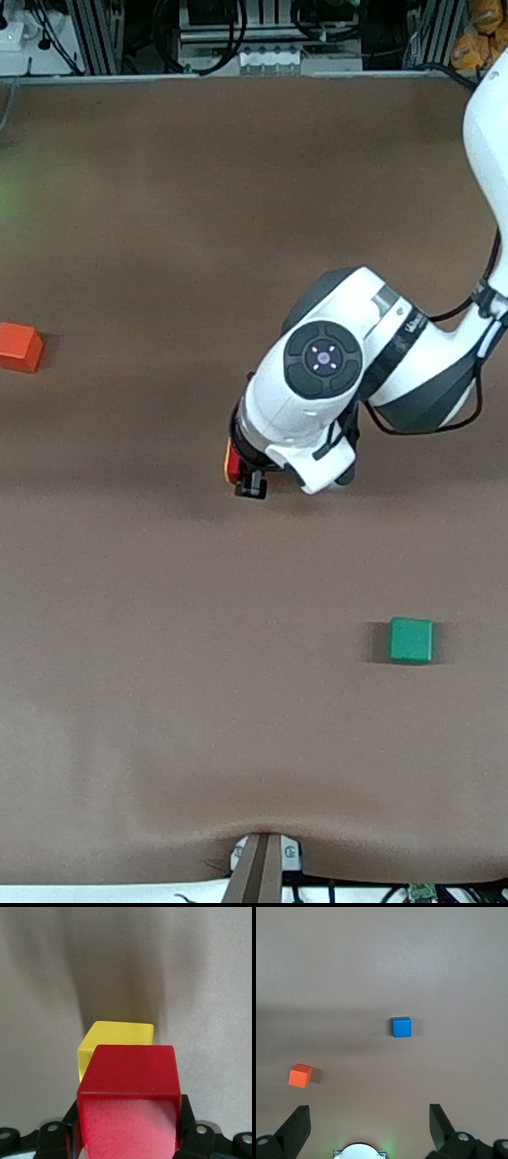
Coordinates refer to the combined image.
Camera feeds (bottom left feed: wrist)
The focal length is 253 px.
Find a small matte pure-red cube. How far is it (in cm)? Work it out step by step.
Location: (128, 1106)
Endpoints: (76, 1104), (180, 1106)
Size in the image = sqrt((180 - 76)^2 + (1106 - 1104)^2) = 104 px
Real size: about 4.9 cm
Distance = focal length * real size / size in the image = 253 * 4.9 / 104 = 11.9 cm
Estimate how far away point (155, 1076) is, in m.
0.130
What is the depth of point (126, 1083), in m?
0.124
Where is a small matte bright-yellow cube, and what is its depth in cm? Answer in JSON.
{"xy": [115, 1039], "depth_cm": 18.1}
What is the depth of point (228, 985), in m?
0.195
